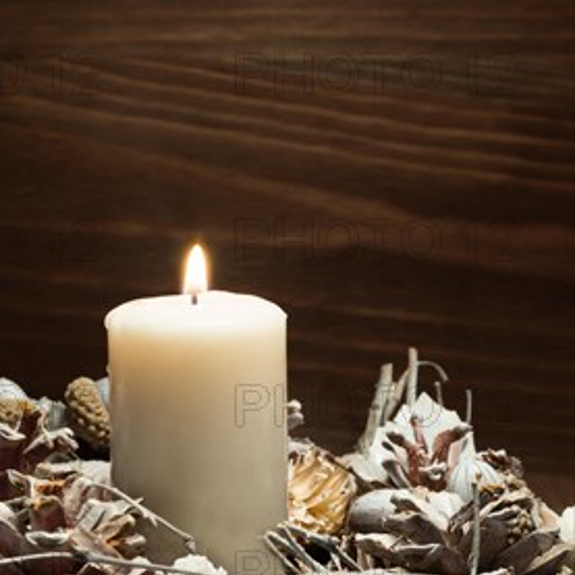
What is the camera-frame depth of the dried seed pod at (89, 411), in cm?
104.3
